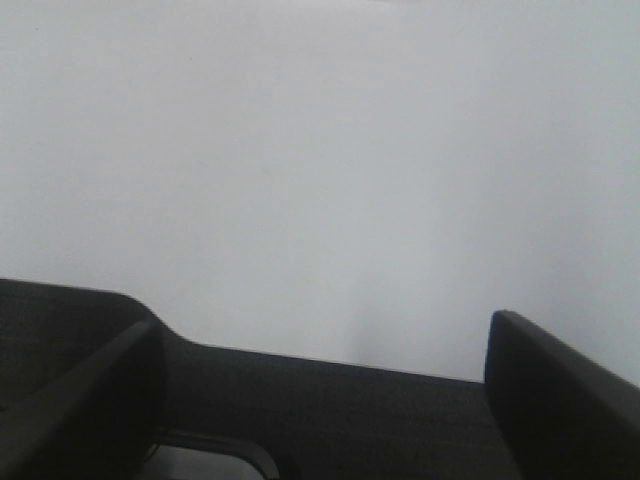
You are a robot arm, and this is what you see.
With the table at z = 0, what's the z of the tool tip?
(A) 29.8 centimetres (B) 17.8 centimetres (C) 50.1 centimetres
(B) 17.8 centimetres
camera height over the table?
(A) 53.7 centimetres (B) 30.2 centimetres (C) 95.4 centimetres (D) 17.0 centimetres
(B) 30.2 centimetres
